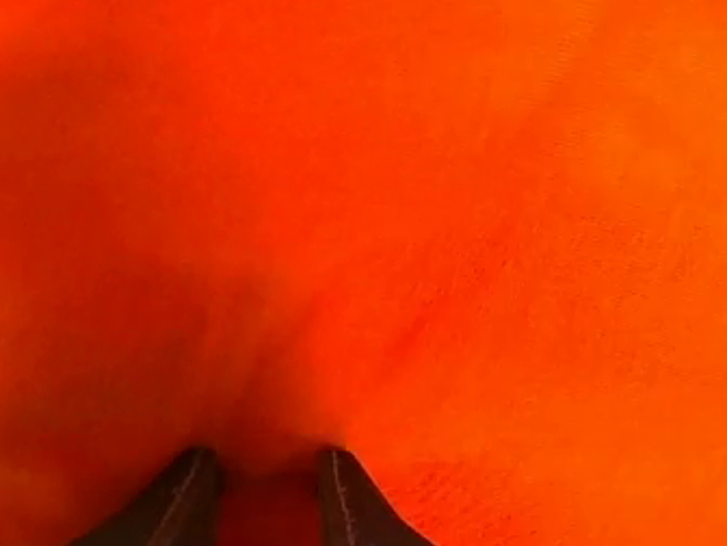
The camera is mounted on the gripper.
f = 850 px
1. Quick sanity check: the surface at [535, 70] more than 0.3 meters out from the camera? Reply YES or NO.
NO.
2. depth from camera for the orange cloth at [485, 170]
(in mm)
133
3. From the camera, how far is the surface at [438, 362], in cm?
14.3
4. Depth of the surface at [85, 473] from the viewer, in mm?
136
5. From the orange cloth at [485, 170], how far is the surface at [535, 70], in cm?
1.6
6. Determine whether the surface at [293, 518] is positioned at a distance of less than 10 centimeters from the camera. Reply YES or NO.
NO.
